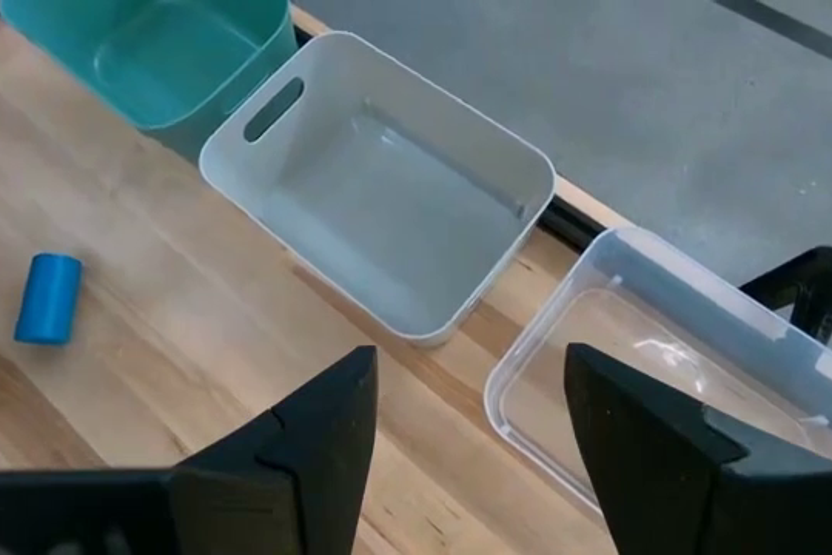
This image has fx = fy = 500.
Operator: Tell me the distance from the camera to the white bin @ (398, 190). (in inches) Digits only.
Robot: 15
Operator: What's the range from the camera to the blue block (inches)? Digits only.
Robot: 14
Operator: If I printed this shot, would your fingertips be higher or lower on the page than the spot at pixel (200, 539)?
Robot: higher
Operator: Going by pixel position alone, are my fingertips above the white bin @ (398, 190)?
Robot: no
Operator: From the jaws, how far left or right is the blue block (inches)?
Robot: left: 11
